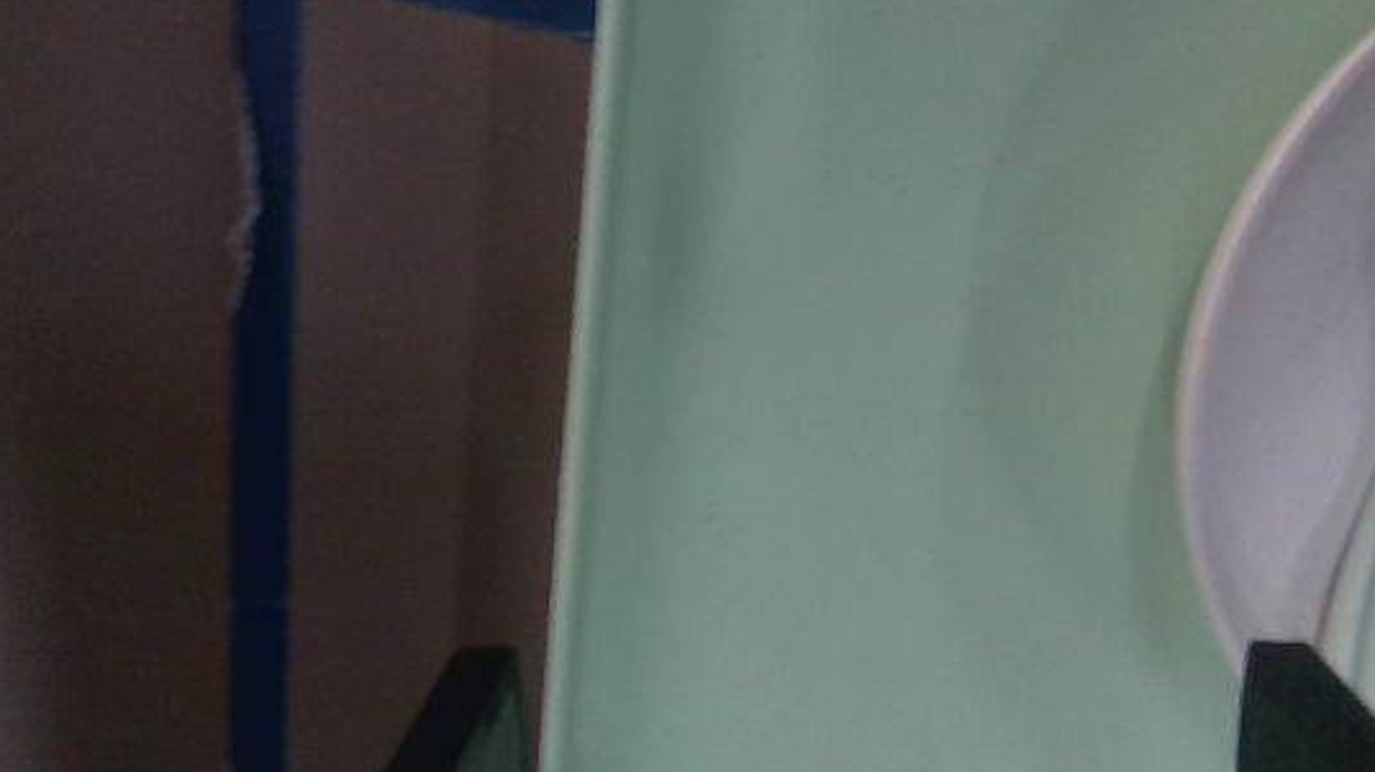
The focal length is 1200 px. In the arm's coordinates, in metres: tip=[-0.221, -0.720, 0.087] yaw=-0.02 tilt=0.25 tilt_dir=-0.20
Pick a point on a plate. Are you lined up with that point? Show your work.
Plate: pixel (1314, 298)
Spot straight below the gripper: (756, 490)
Error right in the image ≈ 0.119 m
Error up in the image ≈ 0.032 m
Image right, in the arm's axes = (cos(yaw), sin(yaw)) = (cos(-0.02), sin(-0.02)) = (1.000, -0.020)
Image up, in the arm's axes = (-sin(yaw), cos(yaw)) = (0.020, 1.000)
Move = error right × image right + error up × image up = 0.119 × (1.000, -0.020) + 0.032 × (0.020, 1.000) = (0.120, 0.030) m
Goal = tip + move = (-0.221, -0.720) + (0.120, 0.030) = (-0.101, -0.690) m
Length of the move = √(0.120² + 0.030²) = 0.124 m
Lined up (within 0.02 m)? 0.124 ≥ 0.02, so no
